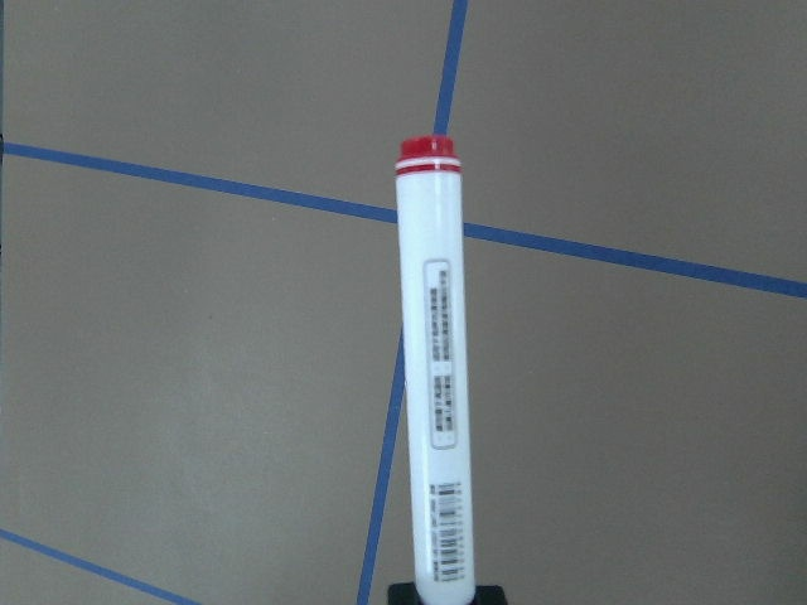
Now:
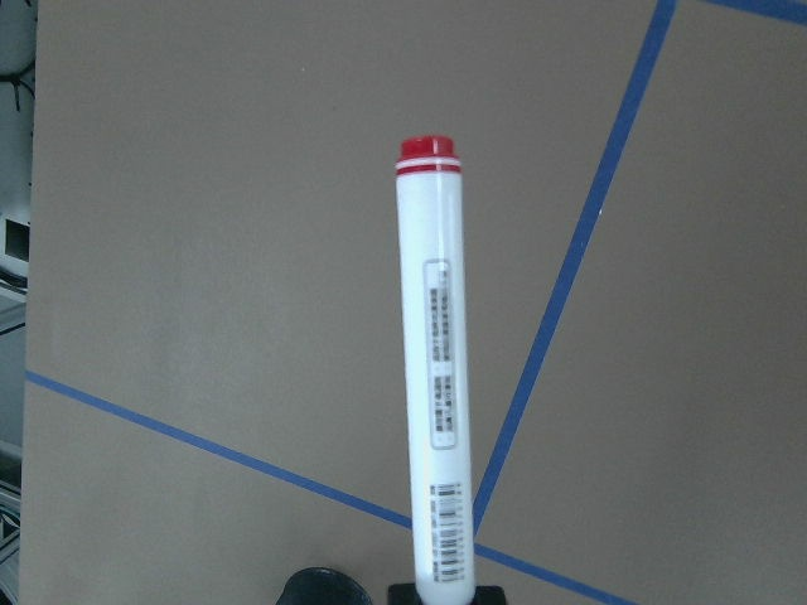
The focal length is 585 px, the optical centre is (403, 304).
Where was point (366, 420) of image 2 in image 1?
[263, 561]
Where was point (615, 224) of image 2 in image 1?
hidden
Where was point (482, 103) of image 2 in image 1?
[310, 316]
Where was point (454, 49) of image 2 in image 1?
[286, 281]
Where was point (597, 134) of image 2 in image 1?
[392, 333]
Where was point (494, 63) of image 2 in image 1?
[314, 289]
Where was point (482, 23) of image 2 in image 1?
[302, 263]
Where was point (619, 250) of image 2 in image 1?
hidden
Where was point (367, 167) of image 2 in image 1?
[238, 364]
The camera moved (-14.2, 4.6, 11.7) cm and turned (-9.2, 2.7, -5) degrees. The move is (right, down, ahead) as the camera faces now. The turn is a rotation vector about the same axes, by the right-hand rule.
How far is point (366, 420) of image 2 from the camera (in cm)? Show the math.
Same point in image 1: (263, 561)
Lens distortion: small
With the camera's turn undone = (263, 561) rotated by (9.2, -2.7, 5) degrees = (225, 445)
Parallax in x = 225 - 366 = -141 px
Pixels from centre = 225 - 403 = -178 px
Depth = (focal length · move right - pixels from centre · move ahead) / parallax = (585 · (-14.2) - (-178) · 11.7) / (-141) = (-8307 - (-2082.6)) / (-141) = -6224.4 / (-141) = 44.1 cm
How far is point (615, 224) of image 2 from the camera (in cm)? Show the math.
Same point in image 1: hidden, so can't triangulate
Estimated depth ≈ 35.3 cm
